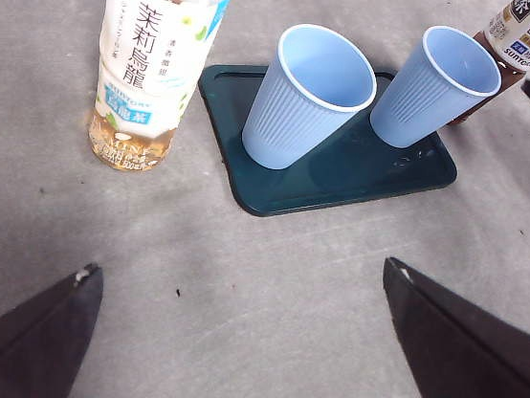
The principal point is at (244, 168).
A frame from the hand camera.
Give the vector from the gripper fingertips to the jasmine bottle in m, in the camera frame with x right, y down, z forward. (-0.047, -0.095, 0.108)
